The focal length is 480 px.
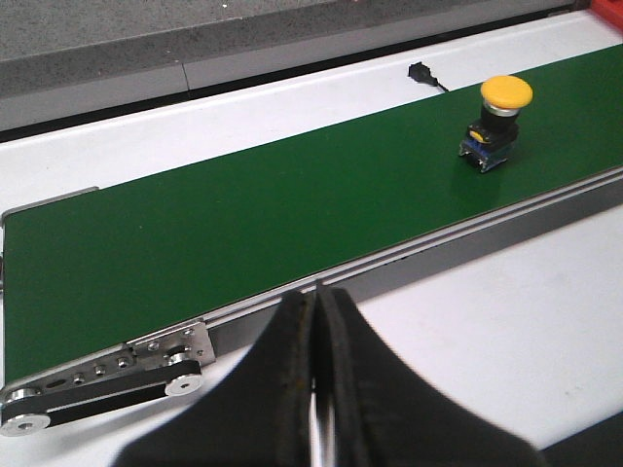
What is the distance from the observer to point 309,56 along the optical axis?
0.614 m

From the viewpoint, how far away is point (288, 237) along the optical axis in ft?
1.226

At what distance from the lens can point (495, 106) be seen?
1.177 feet

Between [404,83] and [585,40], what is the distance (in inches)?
11.03

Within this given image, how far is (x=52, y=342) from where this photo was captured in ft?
1.049

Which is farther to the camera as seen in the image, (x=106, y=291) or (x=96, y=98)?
(x=96, y=98)

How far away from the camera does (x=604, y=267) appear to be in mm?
433

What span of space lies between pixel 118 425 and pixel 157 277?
0.365 ft

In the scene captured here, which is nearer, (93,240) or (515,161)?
(93,240)

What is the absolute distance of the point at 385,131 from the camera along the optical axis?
17.75 inches

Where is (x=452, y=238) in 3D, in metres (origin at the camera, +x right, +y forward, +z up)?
(0.114, 0.390, -0.022)

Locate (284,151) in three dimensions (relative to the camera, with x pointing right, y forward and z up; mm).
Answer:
(-25, 437, 56)

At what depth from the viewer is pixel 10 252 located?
367 mm

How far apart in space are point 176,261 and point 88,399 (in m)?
0.107

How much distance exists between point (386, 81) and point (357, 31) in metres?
0.072

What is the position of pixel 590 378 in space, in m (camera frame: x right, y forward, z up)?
(0.213, 0.368, -0.128)

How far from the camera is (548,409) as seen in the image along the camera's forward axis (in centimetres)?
35.5

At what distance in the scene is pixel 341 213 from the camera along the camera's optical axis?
1.275 ft

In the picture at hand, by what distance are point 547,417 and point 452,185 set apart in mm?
189

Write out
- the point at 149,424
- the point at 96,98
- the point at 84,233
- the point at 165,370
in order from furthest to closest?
the point at 96,98
the point at 84,233
the point at 149,424
the point at 165,370

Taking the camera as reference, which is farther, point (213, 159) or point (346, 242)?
point (213, 159)

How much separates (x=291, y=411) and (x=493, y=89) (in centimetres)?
34.6

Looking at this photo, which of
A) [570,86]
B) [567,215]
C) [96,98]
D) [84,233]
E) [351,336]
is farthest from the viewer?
[96,98]
